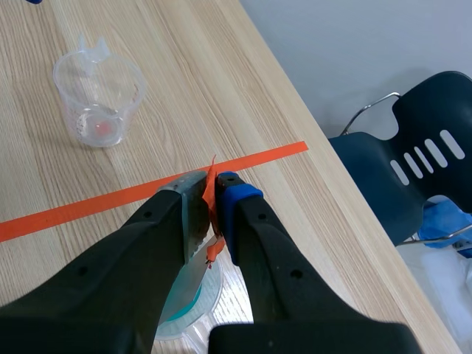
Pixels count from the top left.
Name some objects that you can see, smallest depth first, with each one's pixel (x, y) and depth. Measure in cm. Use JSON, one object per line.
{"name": "orange tape strip", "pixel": [12, 228], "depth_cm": 29.4}
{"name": "clear plastic cup", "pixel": [101, 91], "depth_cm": 40.5}
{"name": "dark blue chair", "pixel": [430, 155], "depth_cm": 101.1}
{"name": "blue plastic bag", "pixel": [444, 218], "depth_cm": 161.6}

